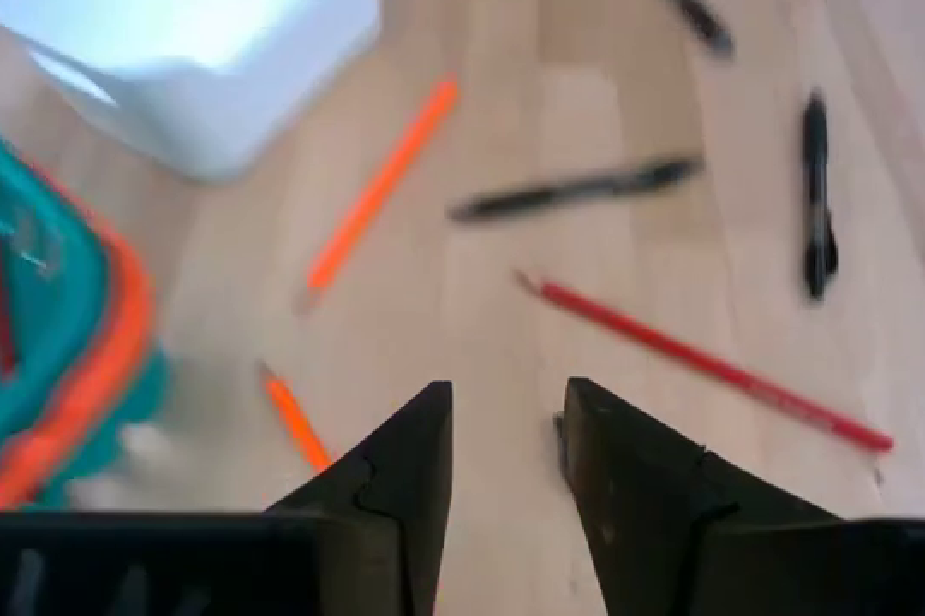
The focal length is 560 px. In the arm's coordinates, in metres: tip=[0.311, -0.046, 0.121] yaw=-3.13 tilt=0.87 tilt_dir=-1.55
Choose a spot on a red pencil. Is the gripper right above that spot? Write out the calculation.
Red pencil: at (814, 413)
Where the gripper would land: (479, 525)
Error right in the picture: about 0.145 m
Error up in the picture: about 0.042 m
Picture right, in the arm's axes = (cos(yaw), sin(yaw)) = (cos(-3.13), sin(-3.13)) = (-1.000, -0.012)
Picture up, in the arm's axes = (-sin(yaw), cos(yaw)) = (0.012, -1.000)
Move = error right * picture right + error up * picture up = 0.145 * (-1.000, -0.012) + 0.042 * (0.012, -1.000) = (-0.144, -0.044) m
Target = tip + move = (0.311, -0.046) + (-0.144, -0.044) = (0.167, -0.090) m
Length of the move = sqrt((-0.144)^2 + (-0.044)^2) = 0.151 m
Lined up (within 0.02 m)? 0.151 >= 0.02, so no
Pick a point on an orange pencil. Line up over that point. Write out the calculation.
Orange pencil: at (441, 101)
Where the gripper would land: (479, 525)
Error right in the picture: about -0.016 m
Error up in the picture: about 0.241 m
Picture right, in the arm's axes = (cos(yaw), sin(yaw)) = (cos(-3.13), sin(-3.13)) = (-1.000, -0.012)
Picture up, in the arm's axes = (-sin(yaw), cos(yaw)) = (0.012, -1.000)
Move = error right * picture right + error up * picture up = -0.016 * (-1.000, -0.012) + 0.241 * (0.012, -1.000) = (0.019, -0.241) m
Target = tip + move = (0.311, -0.046) + (0.019, -0.241) = (0.330, -0.287) m
Length of the move = sqrt(0.019^2 + (-0.241)^2) = 0.242 m
Lined up already (within 0.02 m)? 0.242 >= 0.02, so no
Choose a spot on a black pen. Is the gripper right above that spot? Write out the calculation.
Black pen: at (823, 255)
Where the gripper would land: (479, 525)
Error right in the picture: about 0.170 m
Error up in the picture: about 0.119 m
Picture right, in the arm's axes = (cos(yaw), sin(yaw)) = (cos(-3.13), sin(-3.13)) = (-1.000, -0.012)
Picture up, in the arm's axes = (-sin(yaw), cos(yaw)) = (0.012, -1.000)
Move = error right * picture right + error up * picture up = 0.170 * (-1.000, -0.012) + 0.119 * (0.012, -1.000) = (-0.169, -0.121) m
Target = tip + move = (0.311, -0.046) + (-0.169, -0.121) = (0.142, -0.167) m
Length of the move = sqrt((-0.169)^2 + (-0.121)^2) = 0.208 m
Lined up (within 0.02 m)? 0.208 >= 0.02, so no
